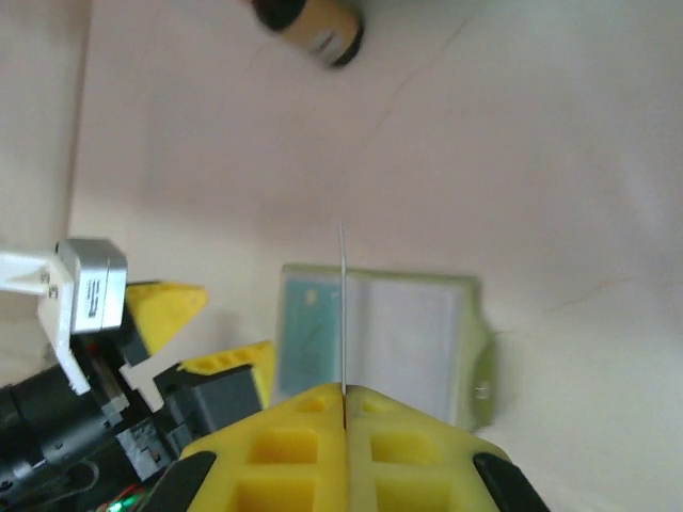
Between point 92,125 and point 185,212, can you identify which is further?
point 92,125

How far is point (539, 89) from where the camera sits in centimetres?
21.6

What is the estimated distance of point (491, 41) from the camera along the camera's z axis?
23.2cm

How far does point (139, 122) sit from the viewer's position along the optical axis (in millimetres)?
496

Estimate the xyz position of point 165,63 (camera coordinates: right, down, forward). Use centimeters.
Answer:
(-19.3, -21.4, 46.2)

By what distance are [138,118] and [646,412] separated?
0.543 meters

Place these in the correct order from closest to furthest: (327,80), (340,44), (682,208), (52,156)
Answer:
(682,208)
(340,44)
(327,80)
(52,156)

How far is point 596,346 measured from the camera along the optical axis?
0.197 m

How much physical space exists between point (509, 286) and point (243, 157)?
250 mm

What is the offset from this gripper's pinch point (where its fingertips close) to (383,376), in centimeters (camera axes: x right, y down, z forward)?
(2.7, 4.3, 17.3)

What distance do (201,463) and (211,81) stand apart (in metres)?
0.409

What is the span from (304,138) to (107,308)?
18.4cm

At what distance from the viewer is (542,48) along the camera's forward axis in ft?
0.705

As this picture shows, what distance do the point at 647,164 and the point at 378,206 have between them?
5.71 inches

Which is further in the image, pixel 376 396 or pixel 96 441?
pixel 96 441

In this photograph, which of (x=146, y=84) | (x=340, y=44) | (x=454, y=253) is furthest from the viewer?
(x=146, y=84)

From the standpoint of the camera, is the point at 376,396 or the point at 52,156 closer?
the point at 376,396

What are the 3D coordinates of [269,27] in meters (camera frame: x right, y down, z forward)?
(-0.044, -0.145, 0.263)

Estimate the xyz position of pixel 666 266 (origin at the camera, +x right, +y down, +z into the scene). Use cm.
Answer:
(14.3, 0.4, 18.1)

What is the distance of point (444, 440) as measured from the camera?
0.223 ft

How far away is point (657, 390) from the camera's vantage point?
0.182m

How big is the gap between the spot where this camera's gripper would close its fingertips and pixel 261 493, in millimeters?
36

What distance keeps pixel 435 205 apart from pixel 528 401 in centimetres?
11.9

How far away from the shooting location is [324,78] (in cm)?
31.0

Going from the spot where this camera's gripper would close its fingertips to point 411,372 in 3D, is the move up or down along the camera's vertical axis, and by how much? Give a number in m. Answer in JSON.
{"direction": "down", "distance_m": 0.038}

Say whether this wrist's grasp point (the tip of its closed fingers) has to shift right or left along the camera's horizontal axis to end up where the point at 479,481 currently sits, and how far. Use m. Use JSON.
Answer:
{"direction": "right", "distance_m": 0.018}

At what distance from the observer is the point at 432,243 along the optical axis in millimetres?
252
